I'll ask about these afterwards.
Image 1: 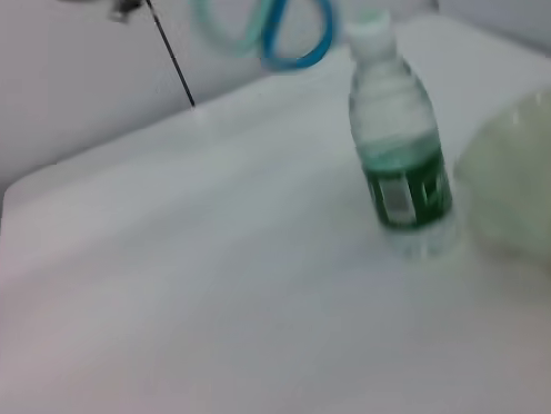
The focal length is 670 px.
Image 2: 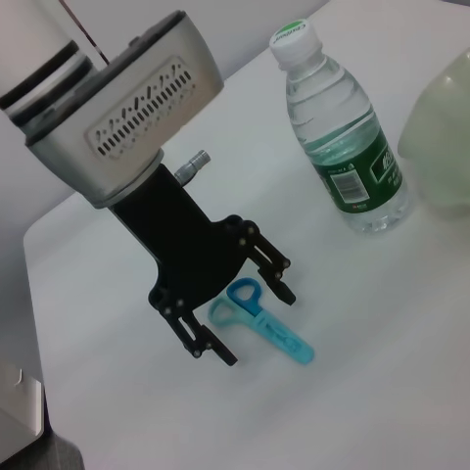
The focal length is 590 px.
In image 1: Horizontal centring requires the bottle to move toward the left.
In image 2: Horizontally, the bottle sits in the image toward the right.
